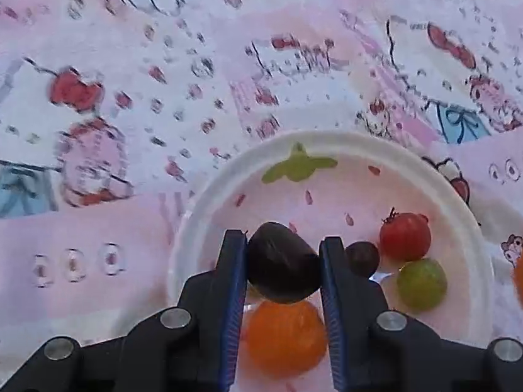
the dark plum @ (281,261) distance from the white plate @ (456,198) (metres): 0.178
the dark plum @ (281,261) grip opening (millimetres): 26
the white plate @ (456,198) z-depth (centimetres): 24.4
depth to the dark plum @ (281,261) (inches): 4.4
